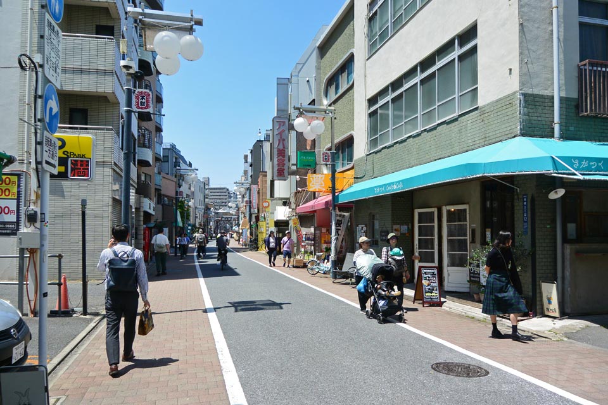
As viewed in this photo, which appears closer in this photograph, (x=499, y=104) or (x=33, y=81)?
(x=499, y=104)

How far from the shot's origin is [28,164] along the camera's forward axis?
15.4 m

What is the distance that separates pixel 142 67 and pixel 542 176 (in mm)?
29333

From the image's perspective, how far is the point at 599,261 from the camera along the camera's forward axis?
30.5 feet

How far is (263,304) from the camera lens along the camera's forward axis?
36.1 feet

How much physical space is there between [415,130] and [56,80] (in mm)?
11039

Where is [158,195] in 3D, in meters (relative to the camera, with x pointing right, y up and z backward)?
(-15.88, 0.73, -50.84)

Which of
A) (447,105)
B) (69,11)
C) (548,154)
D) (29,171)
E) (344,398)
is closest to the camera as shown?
(344,398)

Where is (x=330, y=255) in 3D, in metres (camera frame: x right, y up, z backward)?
(1.08, -2.12, -18.70)

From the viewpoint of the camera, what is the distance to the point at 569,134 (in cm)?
944

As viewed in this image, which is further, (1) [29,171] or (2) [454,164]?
(1) [29,171]

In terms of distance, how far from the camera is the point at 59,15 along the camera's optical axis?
5.47m

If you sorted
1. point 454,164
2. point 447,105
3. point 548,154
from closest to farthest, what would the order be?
point 548,154 → point 454,164 → point 447,105

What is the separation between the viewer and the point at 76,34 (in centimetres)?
1761

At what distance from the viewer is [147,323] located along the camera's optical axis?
6375 millimetres

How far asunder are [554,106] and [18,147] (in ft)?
52.9

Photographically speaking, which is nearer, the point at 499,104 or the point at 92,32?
the point at 499,104

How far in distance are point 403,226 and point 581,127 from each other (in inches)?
269

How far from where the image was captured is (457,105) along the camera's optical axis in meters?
11.9

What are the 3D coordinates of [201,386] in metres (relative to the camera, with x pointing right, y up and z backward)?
(-1.18, -2.13, -5.39)

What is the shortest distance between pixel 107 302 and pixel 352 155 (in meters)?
16.0

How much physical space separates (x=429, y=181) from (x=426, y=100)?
13.6ft

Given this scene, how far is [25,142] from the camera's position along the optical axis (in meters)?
15.8
